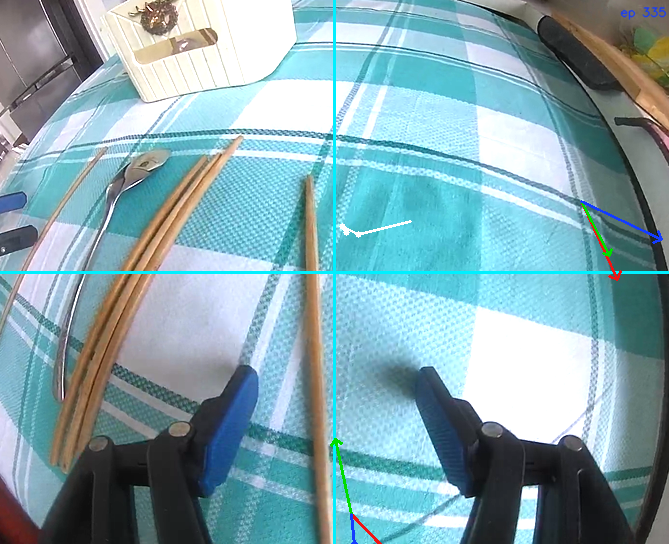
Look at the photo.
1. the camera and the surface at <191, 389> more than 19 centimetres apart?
no
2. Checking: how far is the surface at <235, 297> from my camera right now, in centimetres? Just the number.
13.9
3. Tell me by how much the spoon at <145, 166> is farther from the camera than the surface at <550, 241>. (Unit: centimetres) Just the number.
4.0
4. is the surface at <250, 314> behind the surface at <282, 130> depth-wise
no
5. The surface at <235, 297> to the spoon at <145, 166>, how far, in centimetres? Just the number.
13.9
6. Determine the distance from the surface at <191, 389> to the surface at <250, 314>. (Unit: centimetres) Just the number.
4.7
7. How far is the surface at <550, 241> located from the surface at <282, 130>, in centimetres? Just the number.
18.5
